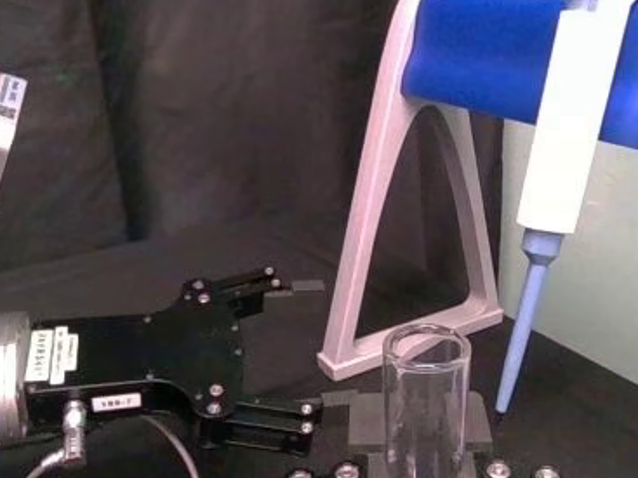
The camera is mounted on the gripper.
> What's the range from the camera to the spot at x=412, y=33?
About 44.6 centimeters.
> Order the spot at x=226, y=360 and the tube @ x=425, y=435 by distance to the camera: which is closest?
The tube @ x=425, y=435.
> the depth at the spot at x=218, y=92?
About 75.4 centimeters.
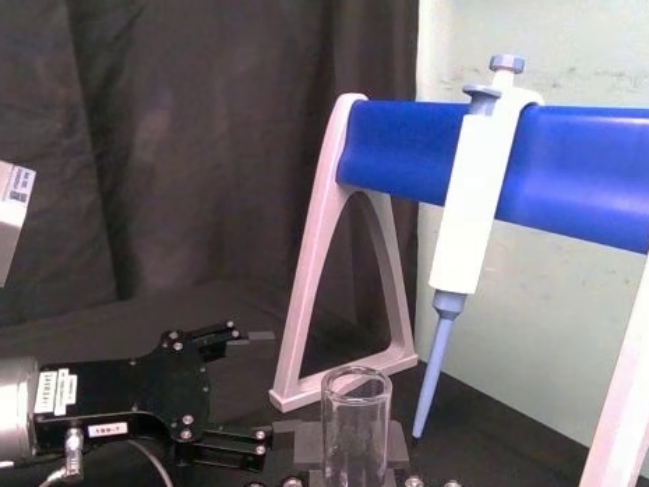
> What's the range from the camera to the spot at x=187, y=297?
About 75.0 centimeters.
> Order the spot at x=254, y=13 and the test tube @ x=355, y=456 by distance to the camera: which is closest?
The test tube @ x=355, y=456.
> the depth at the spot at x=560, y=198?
About 30.4 centimeters.
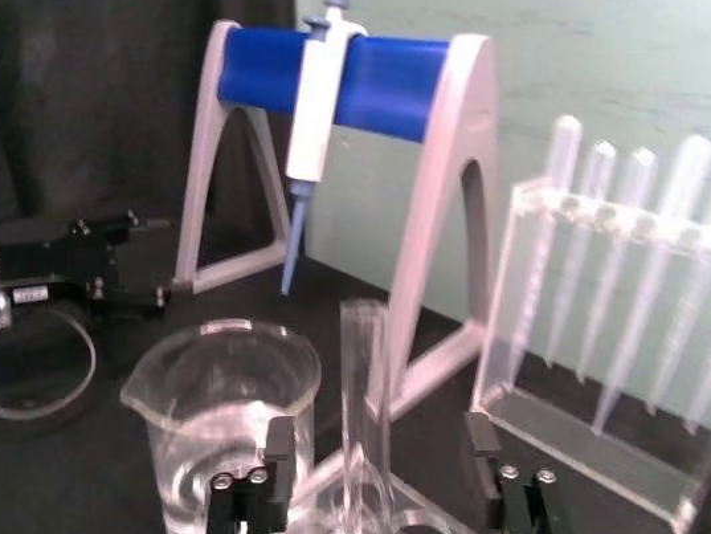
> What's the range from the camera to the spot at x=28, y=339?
About 47.6 centimeters.
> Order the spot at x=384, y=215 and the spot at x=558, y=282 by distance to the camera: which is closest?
The spot at x=558, y=282.
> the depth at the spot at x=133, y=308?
About 37.9 centimeters.
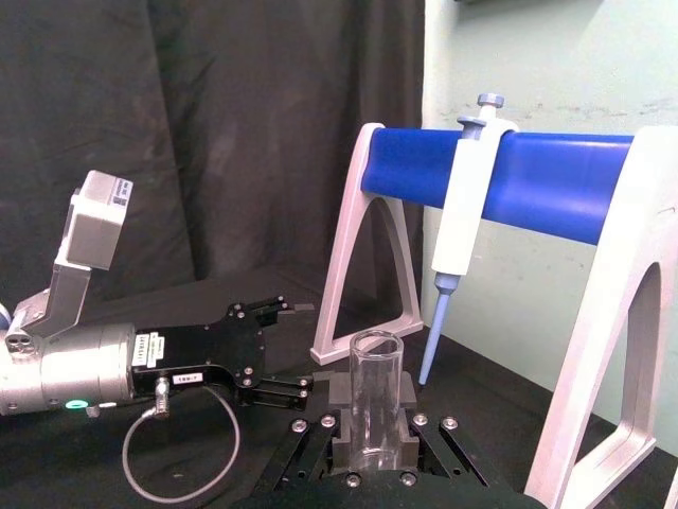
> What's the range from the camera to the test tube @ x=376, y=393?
About 13.5 centimeters.
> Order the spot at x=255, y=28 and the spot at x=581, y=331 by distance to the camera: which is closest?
The spot at x=581, y=331.
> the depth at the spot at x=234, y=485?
About 34.4 centimeters.
